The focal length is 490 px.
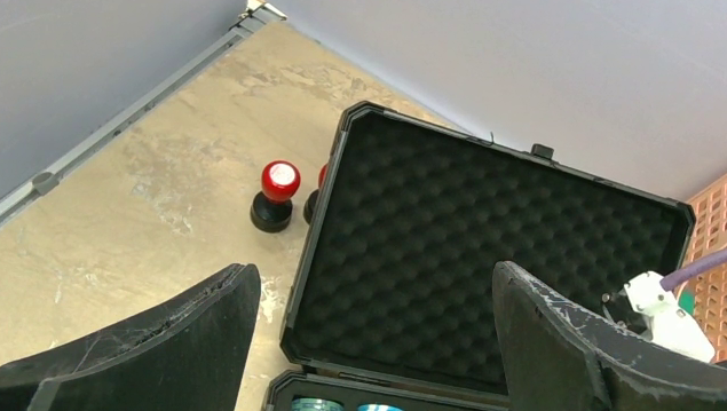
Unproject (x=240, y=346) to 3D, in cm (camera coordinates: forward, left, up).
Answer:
(13.6, 3.3, -3.8)

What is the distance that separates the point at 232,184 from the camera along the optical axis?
1.711 feet

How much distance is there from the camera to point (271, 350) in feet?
1.450

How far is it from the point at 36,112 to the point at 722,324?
0.745 m

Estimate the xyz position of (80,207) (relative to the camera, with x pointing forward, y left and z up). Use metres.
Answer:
(0.463, 0.255, -0.002)

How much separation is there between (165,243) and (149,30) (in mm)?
243

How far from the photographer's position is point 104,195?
18.75 inches

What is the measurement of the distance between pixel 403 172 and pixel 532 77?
0.964 feet

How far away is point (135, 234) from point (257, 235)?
10.8cm

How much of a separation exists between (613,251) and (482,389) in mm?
173

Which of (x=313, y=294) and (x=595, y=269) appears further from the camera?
(x=595, y=269)

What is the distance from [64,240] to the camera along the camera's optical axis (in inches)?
17.47

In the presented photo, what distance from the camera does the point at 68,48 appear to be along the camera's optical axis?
0.458 m

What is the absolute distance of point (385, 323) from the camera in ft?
1.356

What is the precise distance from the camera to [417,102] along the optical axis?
26.78 inches

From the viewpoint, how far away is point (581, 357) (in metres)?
0.078

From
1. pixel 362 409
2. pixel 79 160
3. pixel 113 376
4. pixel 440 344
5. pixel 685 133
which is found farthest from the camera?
pixel 685 133

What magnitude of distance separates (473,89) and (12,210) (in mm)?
520

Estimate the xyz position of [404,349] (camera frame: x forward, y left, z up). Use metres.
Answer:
(0.417, -0.036, -0.121)

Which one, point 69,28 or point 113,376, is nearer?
point 113,376

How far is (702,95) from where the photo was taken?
511 mm

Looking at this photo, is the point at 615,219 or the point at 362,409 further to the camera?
the point at 615,219

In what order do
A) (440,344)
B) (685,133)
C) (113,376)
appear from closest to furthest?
(113,376), (440,344), (685,133)
